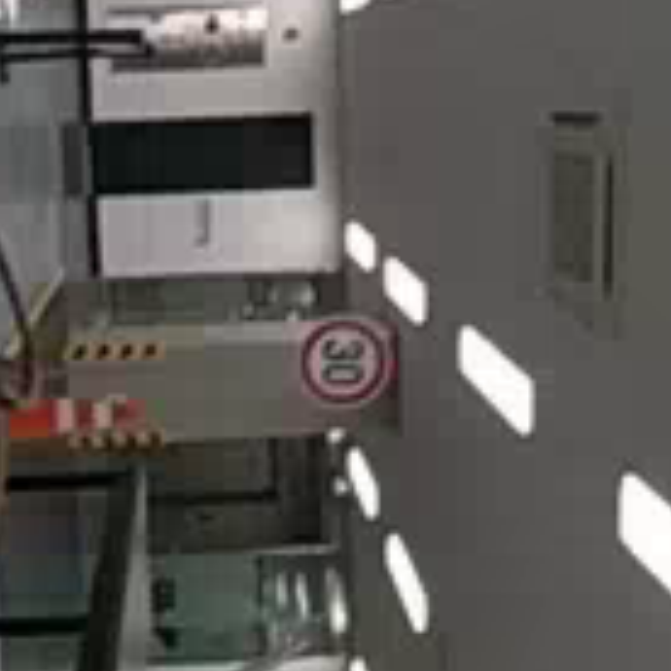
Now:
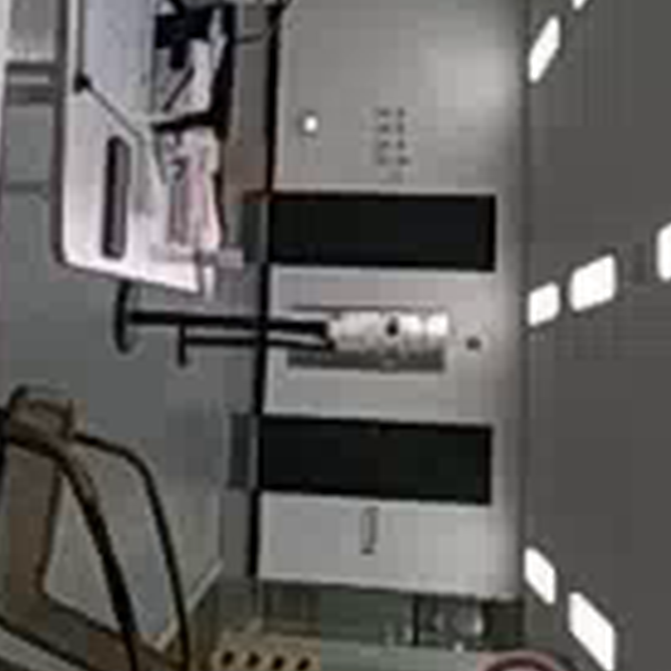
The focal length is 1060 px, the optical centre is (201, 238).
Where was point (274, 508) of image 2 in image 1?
[111, 210]
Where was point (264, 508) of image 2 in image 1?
[101, 211]
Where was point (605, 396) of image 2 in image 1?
[412, 77]
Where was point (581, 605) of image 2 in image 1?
[396, 269]
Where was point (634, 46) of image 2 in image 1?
out of view
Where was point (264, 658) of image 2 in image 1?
[113, 348]
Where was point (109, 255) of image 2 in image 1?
out of view
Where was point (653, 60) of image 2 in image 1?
out of view
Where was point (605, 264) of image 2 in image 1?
out of view
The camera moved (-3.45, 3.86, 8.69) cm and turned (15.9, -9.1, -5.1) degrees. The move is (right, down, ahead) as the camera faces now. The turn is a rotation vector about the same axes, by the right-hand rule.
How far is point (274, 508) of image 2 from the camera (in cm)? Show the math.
Match in image 1: (111, 210)
Lens distortion: small
Without the rotation = (111, 210) rotated by (-15.9, 9.1, 5.1) degrees = (270, 509)
Disparity in x = 270 - 274 = -4 px, too small to triangulate
Depth by eye ~ 1009.1 cm
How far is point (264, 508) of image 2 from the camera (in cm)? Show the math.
Match in image 1: (101, 211)
Lens distortion: small
Without the rotation = (101, 211) rotated by (-15.9, 9.1, 5.1) degrees = (260, 509)
Disparity in x = 260 - 264 = -4 px, too small to triangulate
Depth by eye ~ 1009.7 cm
